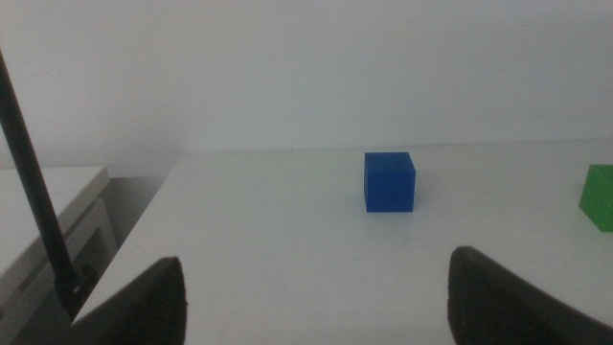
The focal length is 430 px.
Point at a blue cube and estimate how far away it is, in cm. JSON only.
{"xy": [390, 180], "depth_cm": 46.4}
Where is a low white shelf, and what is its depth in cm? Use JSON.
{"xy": [73, 190], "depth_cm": 57.9}
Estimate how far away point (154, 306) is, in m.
0.097
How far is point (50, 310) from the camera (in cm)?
50.5
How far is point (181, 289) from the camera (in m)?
0.115
